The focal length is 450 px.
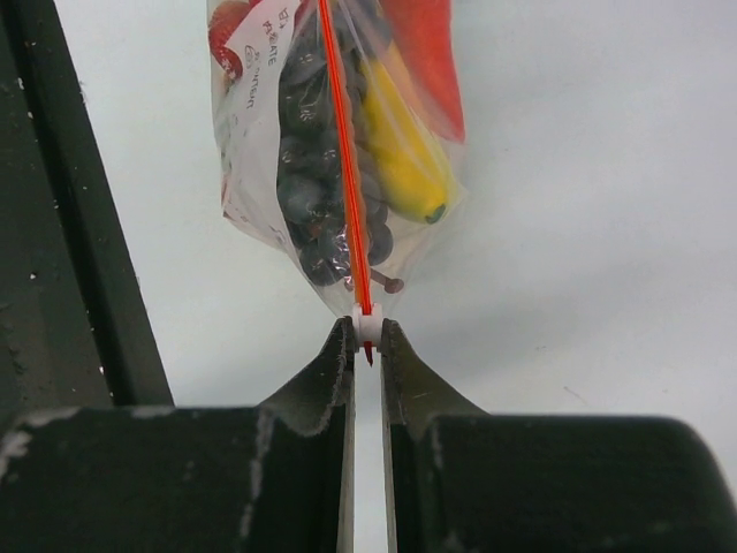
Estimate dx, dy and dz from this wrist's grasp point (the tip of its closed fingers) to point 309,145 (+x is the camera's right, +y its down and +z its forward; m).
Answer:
(-0.022, -0.067, 0.026)

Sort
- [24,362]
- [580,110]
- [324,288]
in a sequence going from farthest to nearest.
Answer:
[580,110] → [24,362] → [324,288]

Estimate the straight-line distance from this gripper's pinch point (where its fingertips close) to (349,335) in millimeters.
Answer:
17

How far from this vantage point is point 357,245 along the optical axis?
0.515 feet

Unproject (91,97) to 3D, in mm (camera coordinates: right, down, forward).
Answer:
(-229, -149, 374)

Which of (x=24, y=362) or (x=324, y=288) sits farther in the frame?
(x=24, y=362)

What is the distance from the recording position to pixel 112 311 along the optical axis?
0.371m

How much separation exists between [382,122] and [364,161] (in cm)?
1.8

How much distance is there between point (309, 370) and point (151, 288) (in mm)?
307

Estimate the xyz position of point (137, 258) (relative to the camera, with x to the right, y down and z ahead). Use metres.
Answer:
(-0.186, -0.015, 0.366)

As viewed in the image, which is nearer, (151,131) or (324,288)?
(324,288)

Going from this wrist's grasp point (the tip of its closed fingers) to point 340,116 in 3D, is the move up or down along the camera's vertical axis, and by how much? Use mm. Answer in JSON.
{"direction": "up", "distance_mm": 76}

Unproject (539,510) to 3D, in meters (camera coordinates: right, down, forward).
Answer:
(0.012, 0.016, 0.031)

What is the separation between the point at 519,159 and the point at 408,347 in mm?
321

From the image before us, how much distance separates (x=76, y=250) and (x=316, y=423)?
37.5 cm

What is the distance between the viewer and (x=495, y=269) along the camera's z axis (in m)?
0.381

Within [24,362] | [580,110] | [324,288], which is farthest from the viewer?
[580,110]

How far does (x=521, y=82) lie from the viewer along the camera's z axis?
0.396 meters

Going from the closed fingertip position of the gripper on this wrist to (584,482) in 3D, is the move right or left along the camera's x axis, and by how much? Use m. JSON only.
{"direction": "right", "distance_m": 0.017}

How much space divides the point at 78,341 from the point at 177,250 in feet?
0.340

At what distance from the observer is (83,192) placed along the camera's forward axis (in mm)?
375

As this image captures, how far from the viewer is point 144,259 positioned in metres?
0.366

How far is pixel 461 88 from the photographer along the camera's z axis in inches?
15.45

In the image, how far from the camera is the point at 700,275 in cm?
39.3

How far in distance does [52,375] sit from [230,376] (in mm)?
136

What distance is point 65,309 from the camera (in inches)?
14.02
